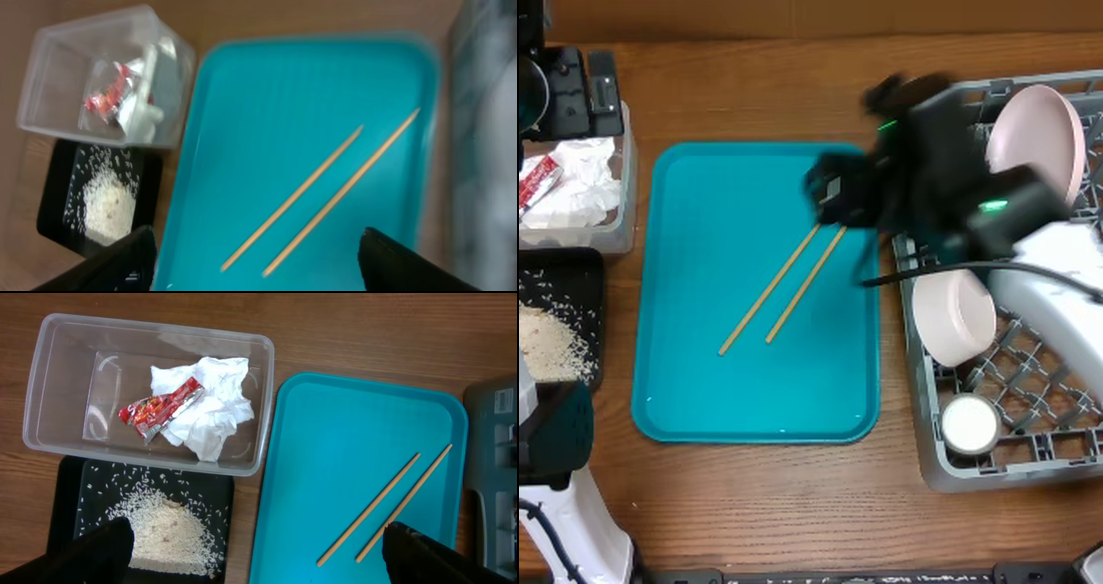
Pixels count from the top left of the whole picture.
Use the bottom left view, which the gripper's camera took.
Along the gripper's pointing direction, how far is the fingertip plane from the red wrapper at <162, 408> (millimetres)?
311 millimetres forward.
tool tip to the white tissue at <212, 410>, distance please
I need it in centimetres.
The white tissue at <212, 410> is 34 centimetres away.
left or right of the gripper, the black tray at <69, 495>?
The black tray at <69, 495>? left.
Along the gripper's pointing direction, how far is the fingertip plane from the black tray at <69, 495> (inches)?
10 inches ahead.
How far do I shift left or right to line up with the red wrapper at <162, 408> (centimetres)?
15 centimetres to the left, roughly.
